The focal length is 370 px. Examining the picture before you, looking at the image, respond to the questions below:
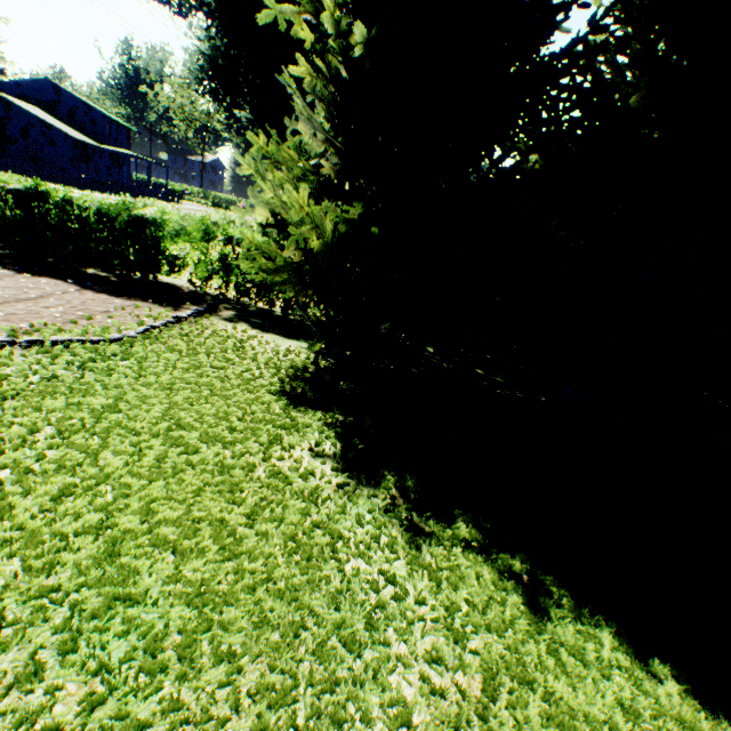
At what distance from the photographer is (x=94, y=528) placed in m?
2.72

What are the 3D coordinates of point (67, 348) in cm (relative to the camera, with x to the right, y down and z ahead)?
(-429, -24, 527)

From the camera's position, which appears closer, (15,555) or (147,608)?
(147,608)

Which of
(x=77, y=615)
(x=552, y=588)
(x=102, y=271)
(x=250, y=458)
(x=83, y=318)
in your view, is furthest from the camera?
(x=102, y=271)

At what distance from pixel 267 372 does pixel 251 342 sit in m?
1.45

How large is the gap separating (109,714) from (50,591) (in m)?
0.91

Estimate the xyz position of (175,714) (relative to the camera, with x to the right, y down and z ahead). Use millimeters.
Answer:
(-955, 1753, 1836)

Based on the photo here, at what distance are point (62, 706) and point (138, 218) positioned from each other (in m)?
9.44

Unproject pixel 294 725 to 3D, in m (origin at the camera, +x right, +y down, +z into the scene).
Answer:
(-0.38, 1.92, 1.94)

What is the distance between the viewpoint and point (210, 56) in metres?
22.5

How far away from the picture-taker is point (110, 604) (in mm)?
2277

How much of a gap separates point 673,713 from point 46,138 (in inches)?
2114

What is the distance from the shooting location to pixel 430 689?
223 cm

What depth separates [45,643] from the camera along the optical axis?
203cm

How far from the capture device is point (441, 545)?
334 centimetres

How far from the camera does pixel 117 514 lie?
2855 mm

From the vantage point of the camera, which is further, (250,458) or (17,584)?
(250,458)

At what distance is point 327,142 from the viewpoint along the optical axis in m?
5.46

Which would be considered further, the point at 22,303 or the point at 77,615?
the point at 22,303

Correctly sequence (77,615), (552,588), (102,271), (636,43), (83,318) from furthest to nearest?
(102,271), (83,318), (636,43), (552,588), (77,615)

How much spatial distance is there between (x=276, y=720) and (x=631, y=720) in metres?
2.18

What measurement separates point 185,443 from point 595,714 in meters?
3.87

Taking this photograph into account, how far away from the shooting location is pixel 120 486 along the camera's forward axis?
10.1 feet
